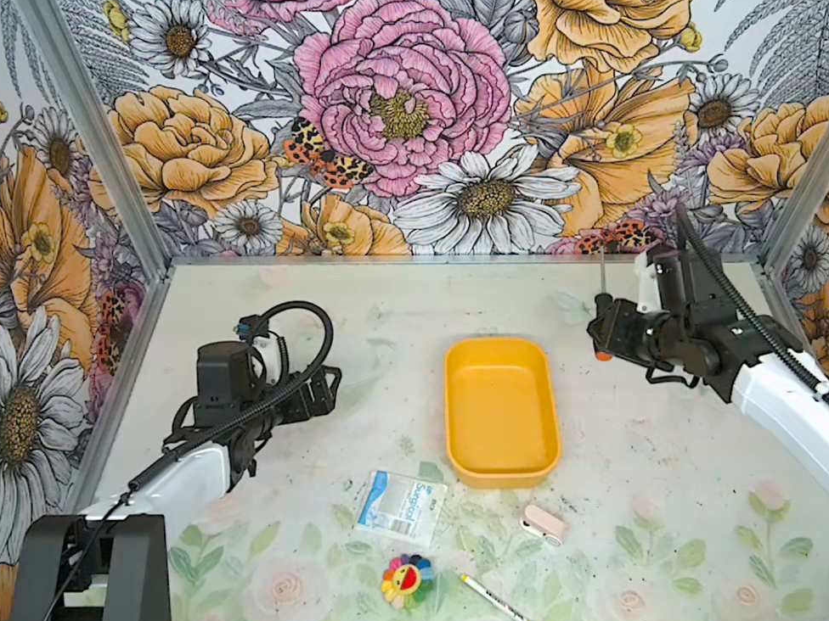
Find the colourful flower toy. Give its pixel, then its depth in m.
(407, 580), 0.840 m
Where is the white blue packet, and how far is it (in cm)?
(401, 507), 91.4 cm
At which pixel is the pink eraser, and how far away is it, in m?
(547, 525), 0.878 m
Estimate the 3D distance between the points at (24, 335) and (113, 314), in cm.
24.2
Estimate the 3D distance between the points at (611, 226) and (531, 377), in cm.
36.9
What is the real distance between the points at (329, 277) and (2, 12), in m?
0.616
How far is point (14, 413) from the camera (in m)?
0.858
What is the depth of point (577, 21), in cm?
93.7
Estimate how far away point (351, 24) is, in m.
0.937
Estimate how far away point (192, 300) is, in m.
1.179
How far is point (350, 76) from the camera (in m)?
0.992
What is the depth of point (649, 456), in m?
0.982
